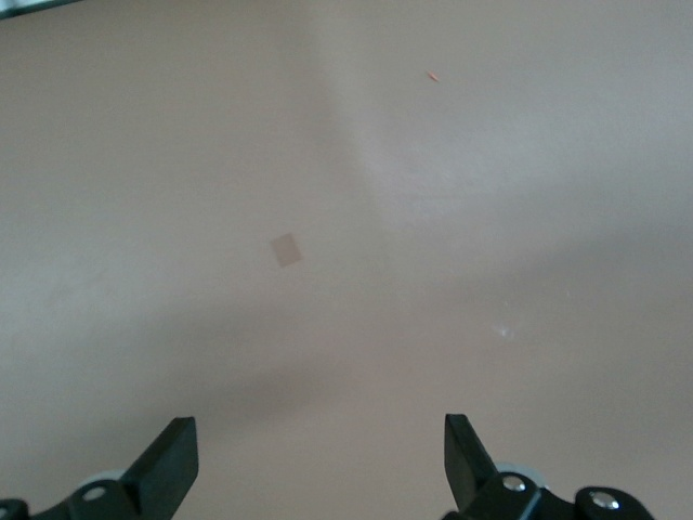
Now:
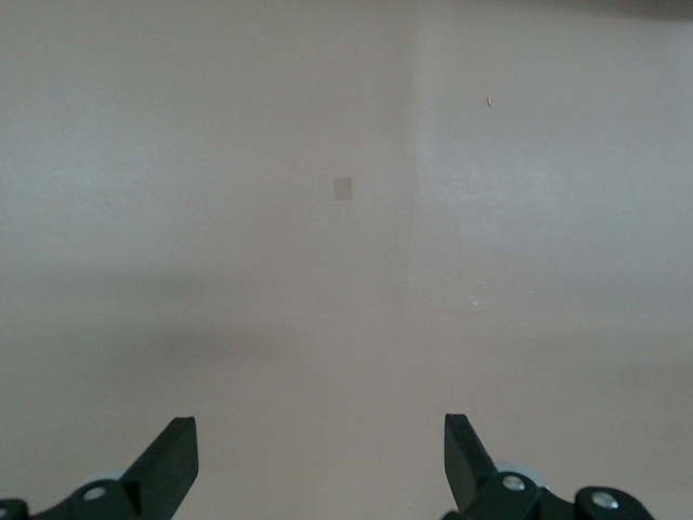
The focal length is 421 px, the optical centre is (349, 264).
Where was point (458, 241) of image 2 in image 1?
[455, 263]
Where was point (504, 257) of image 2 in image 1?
[519, 262]
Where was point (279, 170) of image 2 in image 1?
[197, 255]
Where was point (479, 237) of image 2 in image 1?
[479, 249]
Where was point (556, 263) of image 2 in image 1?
[586, 247]
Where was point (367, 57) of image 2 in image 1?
[258, 74]
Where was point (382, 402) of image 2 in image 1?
[431, 496]
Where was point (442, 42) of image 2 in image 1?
[346, 22]
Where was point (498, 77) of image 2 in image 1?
[433, 41]
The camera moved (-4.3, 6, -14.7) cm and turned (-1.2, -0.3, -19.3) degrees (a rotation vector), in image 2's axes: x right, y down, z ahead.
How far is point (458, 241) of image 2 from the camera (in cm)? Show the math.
Match in image 1: (455, 263)
Lens distortion: small
Corrected for the turn = (455, 263) rotated by (1.2, 0.3, 19.3) degrees = (453, 290)
Shift in y = 290 - 241 = 49 px
Pixels from centre = 290 - 264 = 26 px
Depth = (focal length * move down - pixels from centre * move ahead) / shift = (421 * 6 - 26 * (-14.7)) / 49 = (2526 - (-382.2)) / 49 = 2908.2 / 49 = 59.4 cm
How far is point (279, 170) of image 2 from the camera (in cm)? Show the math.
Match in image 1: (197, 255)
Lens distortion: small
Corrected for the turn = (197, 255) rotated by (1.2, 0.3, 19.3) degrees = (212, 197)
Shift in x = 212 - 279 = -67 px
Pixels from centre = 212 - 349 = -137 px
Depth = (focal length * move right - pixels from centre * move ahead) / shift = (421 * (-4.3) - (-137) * (-14.7)) / (-67) = (-1810.3 - 2013.9) / (-67) = -3824.2 / (-67) = 57.1 cm
